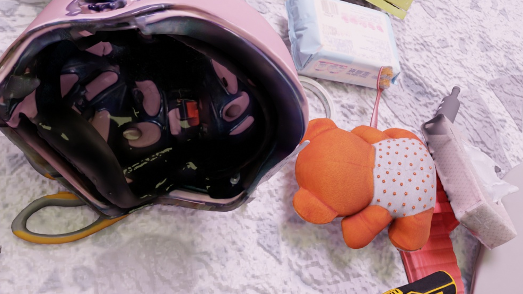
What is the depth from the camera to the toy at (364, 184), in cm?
58.5
